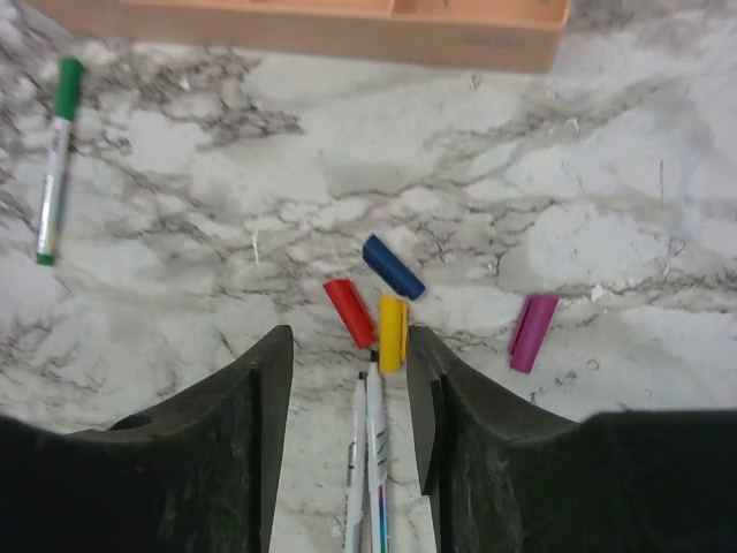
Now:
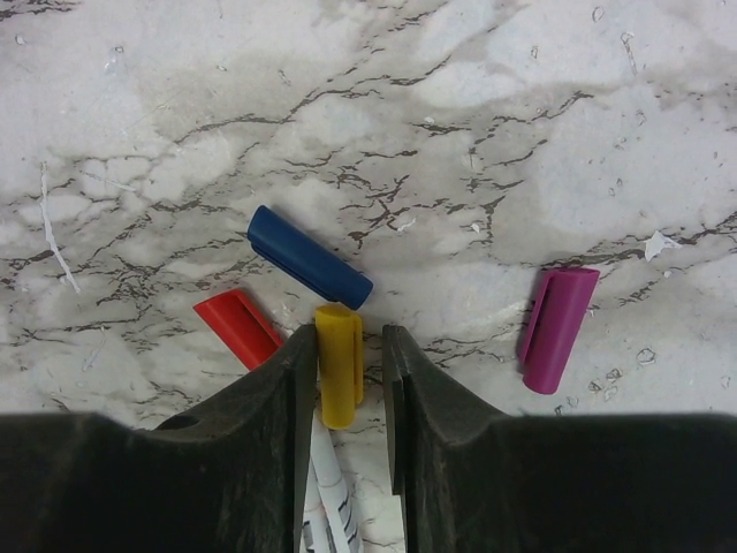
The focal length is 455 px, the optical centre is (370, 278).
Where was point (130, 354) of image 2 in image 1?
[275, 312]
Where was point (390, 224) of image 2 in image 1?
[441, 257]
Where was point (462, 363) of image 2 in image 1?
[473, 350]
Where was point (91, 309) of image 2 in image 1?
[262, 281]
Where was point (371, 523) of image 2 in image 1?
[395, 463]
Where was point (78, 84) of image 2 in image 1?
[296, 165]
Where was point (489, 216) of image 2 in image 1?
[498, 260]
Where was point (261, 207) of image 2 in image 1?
[372, 236]
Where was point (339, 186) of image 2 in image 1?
[416, 232]
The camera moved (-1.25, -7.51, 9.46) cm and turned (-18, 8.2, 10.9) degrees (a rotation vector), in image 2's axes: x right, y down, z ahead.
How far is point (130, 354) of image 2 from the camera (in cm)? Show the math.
Match in image 1: (275, 312)
Lens distortion: small
Without the rotation = (275, 312) rotated by (18, -8.2, -10.9) degrees = (196, 191)
Shift in y = 191 - 354 = -163 px
Pixels from centre = 191 - 278 = -87 px
Depth = (focal length * move down - pixels from centre * move ahead) / shift = (455 * (-7.51) - (-87) * 9.46) / (-163) = (-3417.05 - (-823.02)) / (-163) = -2594.03 / (-163) = 15.9 cm
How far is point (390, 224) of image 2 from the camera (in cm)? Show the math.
Match in image 1: (441, 257)
Lens distortion: small
Without the rotation = (441, 257) rotated by (18, -8.2, -10.9) degrees = (358, 100)
Shift in y = 100 - 224 = -124 px
Pixels from centre = 100 - 278 = -178 px
Depth = (focal length * move down - pixels from centre * move ahead) / shift = (455 * (-7.51) - (-178) * 9.46) / (-124) = (-3417.05 - (-1683.88)) / (-124) = -1733.17 / (-124) = 14.0 cm
